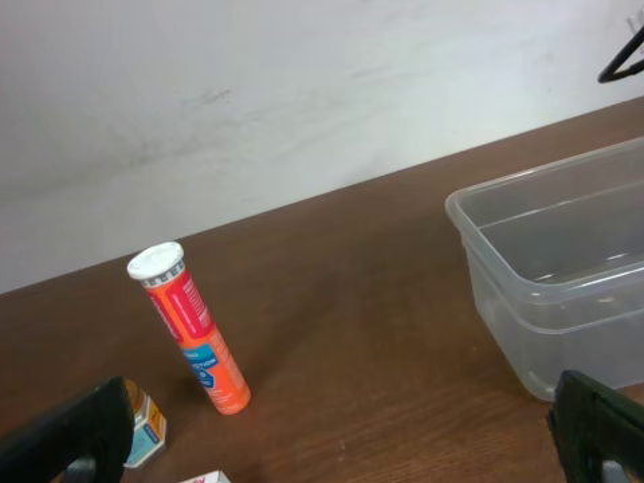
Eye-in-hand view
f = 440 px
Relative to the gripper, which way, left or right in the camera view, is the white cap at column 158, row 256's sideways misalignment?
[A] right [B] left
[B] left
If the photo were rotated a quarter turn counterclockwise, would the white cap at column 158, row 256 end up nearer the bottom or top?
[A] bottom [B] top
[A] bottom
